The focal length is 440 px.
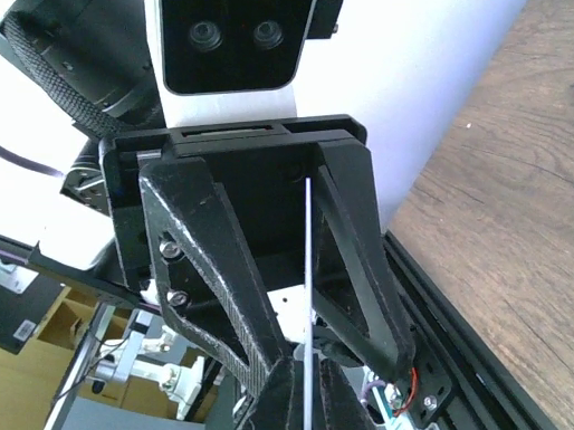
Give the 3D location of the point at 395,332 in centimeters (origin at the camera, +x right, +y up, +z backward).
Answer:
(2.9, -3.1, -11.5)

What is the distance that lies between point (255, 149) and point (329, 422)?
4.04 inches

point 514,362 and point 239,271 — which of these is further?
point 514,362

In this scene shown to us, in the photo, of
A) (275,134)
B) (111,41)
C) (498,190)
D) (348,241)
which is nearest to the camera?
(348,241)

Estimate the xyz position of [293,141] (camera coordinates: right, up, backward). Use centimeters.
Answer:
(0.2, 2.6, -15.7)

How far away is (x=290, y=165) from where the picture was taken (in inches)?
6.27

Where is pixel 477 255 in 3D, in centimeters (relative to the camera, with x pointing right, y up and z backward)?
(22.9, -4.8, -51.5)

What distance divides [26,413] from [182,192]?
11.756 feet

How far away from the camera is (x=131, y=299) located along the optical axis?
1.611ft

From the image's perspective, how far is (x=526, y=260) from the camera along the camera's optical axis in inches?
17.40

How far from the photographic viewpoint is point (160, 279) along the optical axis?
0.515 ft

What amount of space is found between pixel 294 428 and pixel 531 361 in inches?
15.96

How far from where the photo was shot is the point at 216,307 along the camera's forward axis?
6.11 inches

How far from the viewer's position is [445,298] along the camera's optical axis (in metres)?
0.54

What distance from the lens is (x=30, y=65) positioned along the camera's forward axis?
0.657ft

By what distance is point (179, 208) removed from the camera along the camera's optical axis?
0.417 feet

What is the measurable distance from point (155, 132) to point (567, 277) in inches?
15.47

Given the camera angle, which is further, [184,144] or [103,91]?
[103,91]

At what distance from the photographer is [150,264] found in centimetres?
17.8

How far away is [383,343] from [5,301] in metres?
0.89

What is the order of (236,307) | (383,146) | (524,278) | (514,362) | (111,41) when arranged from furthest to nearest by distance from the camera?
(383,146)
(524,278)
(514,362)
(111,41)
(236,307)

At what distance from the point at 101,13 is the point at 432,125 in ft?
2.21

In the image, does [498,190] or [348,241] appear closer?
[348,241]
